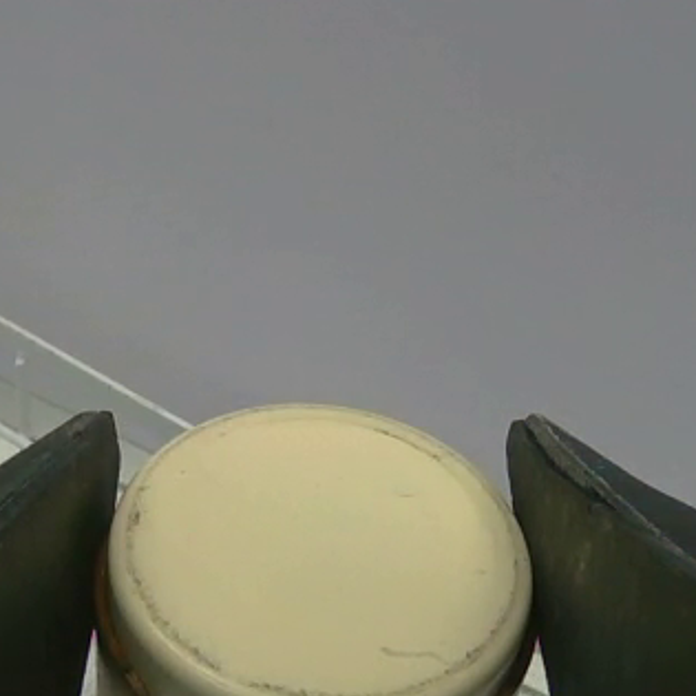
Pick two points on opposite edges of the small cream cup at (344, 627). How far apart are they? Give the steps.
True size ≈ 5.7 cm
Opposite edges: (100, 627), (526, 627)
Apparent size = 526 - 100 = 426 px
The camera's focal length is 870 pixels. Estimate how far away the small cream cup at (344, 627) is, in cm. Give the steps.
Depth = focal length × true size / apparent size = 870 × 5.7 / 426 = 11.6 cm
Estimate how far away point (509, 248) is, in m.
0.255
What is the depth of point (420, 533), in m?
0.126
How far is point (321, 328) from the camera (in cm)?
31.0
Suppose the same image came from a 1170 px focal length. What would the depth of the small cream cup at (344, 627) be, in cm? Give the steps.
Depth = focal length × true size / apparent size = 1170 × 5.7 / 426 = 15.7 cm
